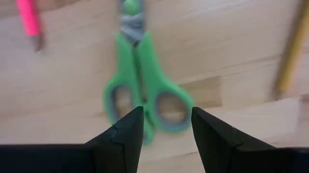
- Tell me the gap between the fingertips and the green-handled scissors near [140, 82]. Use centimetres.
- 3.7 centimeters
